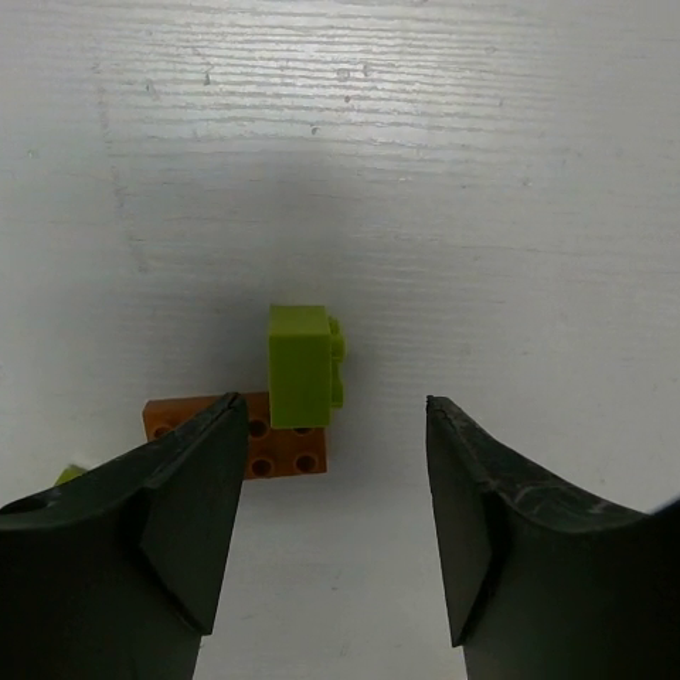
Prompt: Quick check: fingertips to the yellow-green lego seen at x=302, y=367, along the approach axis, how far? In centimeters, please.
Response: 2.1 centimeters

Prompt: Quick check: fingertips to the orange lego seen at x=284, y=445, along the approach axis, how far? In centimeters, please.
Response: 1.9 centimeters

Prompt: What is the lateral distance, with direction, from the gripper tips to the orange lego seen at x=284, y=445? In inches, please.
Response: left by 0.8 inches

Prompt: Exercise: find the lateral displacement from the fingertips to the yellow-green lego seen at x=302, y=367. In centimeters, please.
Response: left by 1.1 centimeters

